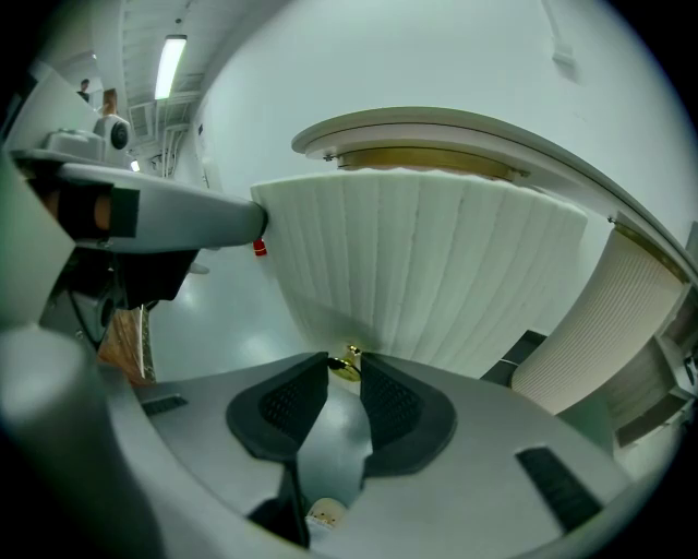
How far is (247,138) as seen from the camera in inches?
42.66

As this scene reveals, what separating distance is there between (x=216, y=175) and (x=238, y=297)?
2117 mm

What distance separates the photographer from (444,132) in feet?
0.371

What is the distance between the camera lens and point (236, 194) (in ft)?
5.412

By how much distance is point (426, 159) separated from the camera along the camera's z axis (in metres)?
0.179

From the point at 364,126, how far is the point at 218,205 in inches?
6.35

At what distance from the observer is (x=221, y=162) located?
5.066 feet

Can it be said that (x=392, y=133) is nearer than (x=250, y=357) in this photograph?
Yes

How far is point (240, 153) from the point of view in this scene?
4.058ft

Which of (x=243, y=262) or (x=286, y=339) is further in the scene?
(x=243, y=262)

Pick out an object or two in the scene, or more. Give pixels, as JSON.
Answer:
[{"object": "gold knob", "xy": [346, 360]}]

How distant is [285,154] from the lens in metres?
0.962

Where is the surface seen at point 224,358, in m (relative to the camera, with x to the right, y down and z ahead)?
(-0.648, 0.435, 0.682)

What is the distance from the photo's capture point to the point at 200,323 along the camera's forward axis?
84.5 centimetres

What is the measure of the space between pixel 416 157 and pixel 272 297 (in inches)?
44.65

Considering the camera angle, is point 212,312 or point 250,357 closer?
point 250,357

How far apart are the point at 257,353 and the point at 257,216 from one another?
879 millimetres

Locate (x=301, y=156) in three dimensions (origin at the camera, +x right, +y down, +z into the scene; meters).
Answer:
(-0.303, -0.764, 0.907)
